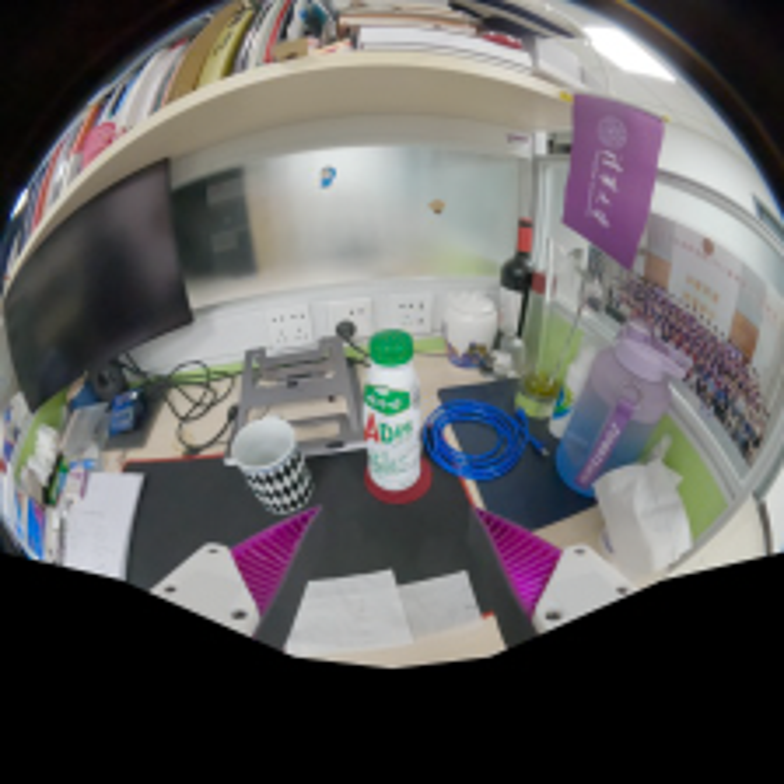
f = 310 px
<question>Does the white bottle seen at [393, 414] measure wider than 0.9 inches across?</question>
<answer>Yes</answer>
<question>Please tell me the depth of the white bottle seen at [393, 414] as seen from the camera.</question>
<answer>About 28.7 centimeters</answer>
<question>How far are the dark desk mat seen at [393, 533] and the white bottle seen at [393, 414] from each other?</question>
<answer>About 14.3 centimeters</answer>
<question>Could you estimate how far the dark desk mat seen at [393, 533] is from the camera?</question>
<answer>About 32.0 centimeters</answer>
